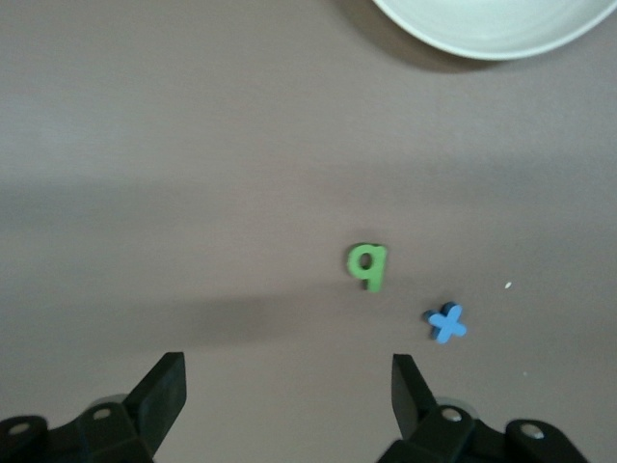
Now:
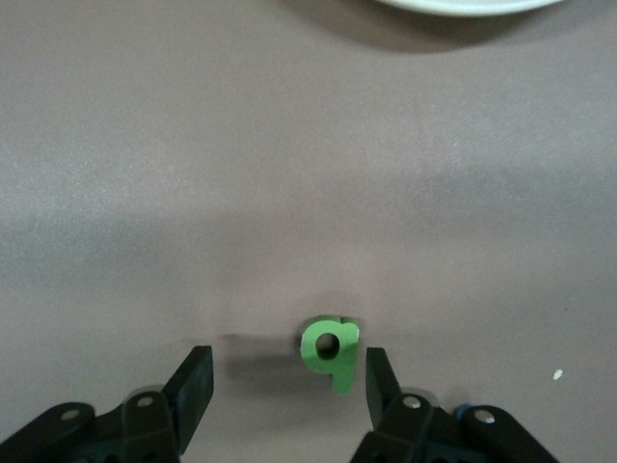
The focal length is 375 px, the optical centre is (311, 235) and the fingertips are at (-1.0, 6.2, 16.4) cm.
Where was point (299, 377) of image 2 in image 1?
[343, 281]
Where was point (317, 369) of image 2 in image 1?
[357, 275]
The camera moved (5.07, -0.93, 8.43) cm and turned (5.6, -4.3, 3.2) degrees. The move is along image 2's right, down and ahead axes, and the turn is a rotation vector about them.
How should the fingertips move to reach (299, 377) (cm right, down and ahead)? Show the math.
In image 1: (343, 281)
Lens distortion: small
Corrected for the turn = (343, 281) rotated by (-5.6, 4.3, -3.2) degrees = (376, 317)
Disparity in x = 376 - 299 = 77 px
Pixels from centre = 376 - 311 = 65 px
Depth = (focal length * move right - pixels from centre * move ahead) / disparity = (375 * 5.07 - 65 * 8.43) / 77 = (1901.25 - 547.95) / 77 = 1353.3 / 77 = 17.6 cm
Right of the camera = (x - centre x) * depth / focal length = (299 - 311) * 17.6 / 375 = -0.6 cm
Down from the camera = (y - centre y) * depth / focal length = (377 - 235) * 17.6 / 375 = 6.7 cm
Offset = (right, down, depth) - fingertips = (-0.6, 6.7, 17.6) - (-1.0, 6.2, 16.4) = (0.4, 0.5, 1.2) cm
Between the fingers? maybe
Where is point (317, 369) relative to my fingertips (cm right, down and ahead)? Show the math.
In image 1: (357, 275)
Lens distortion: small
Corrected for the turn = (357, 275) rotated by (-5.6, 4.3, -3.2) degrees = (390, 310)
Disparity in x = 390 - 317 = 73 px
Pixels from centre = 390 - 311 = 79 px
Depth = (focal length * move right - pixels from centre * move ahead) / disparity = (375 * 5.07 - 79 * 8.43) / 73 = (1901.25 - 665.97) / 73 = 1235.28 / 73 = 16.9 cm
Right of the camera = (x - centre x) * depth / focal length = (317 - 311) * 16.9 / 375 = 0.3 cm
Down from the camera = (y - centre y) * depth / focal length = (369 - 235) * 16.9 / 375 = 6.0 cm
Offset = (right, down, depth) - fingertips = (0.3, 6.0, 16.9) - (-1.0, 6.2, 16.4) = (1.3, -0.2, 0.5) cm
Between the fingers? yes
